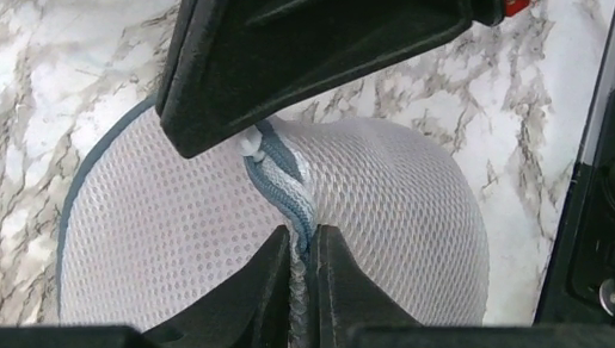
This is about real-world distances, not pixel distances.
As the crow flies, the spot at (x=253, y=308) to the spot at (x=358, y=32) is 3.0 in.
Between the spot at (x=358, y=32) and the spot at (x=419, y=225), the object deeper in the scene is the spot at (x=419, y=225).
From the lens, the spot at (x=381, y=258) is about 6.6 in away.
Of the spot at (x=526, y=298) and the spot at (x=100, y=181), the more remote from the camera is the spot at (x=526, y=298).
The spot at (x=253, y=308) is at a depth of 3.4 in.
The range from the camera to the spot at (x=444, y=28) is 5.0 in.
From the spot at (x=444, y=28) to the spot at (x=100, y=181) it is 4.8 in.
